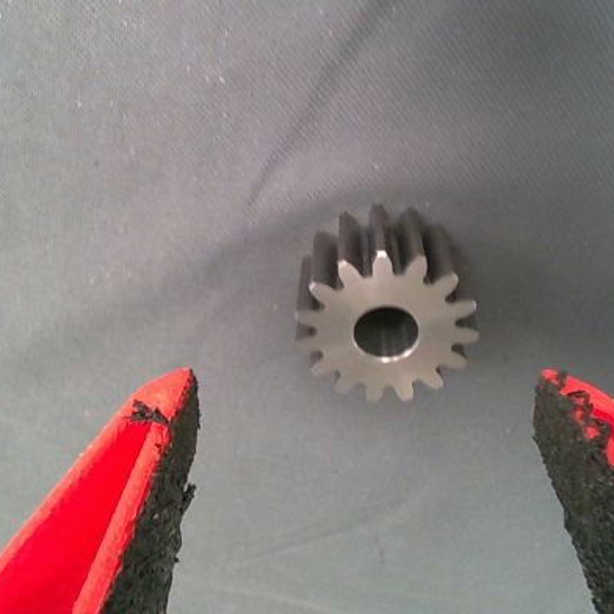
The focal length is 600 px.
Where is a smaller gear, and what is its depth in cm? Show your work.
Position in the image: (386, 326)
Edges: (298, 303), (473, 303)
Apparent size = 473 − 298 = 175 px
True size ≈ 4.0 cm
Distance = focal length × true size ÷ apparent size = 600 × 4.0 ÷ 175 = 13.7 cm
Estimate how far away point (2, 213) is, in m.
0.155
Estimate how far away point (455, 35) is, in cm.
13.0
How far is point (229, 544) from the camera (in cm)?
21.8
